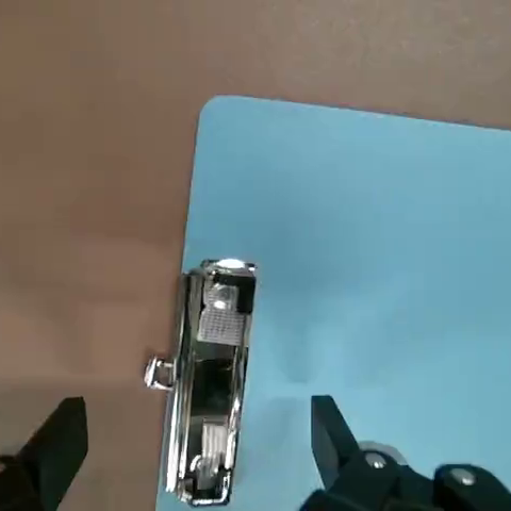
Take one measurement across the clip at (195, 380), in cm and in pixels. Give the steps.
Real size ~ 3.9 cm
Edges: (145, 374), (244, 386)
Size in pixels = sqrt((244 - 145)**2 + (386 - 374)**2) = 100 px
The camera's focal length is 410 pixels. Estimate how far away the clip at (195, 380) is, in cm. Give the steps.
Distance = focal length * real size / size in pixels = 410 * 3.9 / 100 = 16.0 cm
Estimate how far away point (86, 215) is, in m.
0.155
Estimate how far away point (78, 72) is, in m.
0.150
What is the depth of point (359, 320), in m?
0.160
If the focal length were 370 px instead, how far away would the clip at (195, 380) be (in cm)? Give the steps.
Distance = focal length * real size / size in pixels = 370 * 3.9 / 100 = 14.4 cm
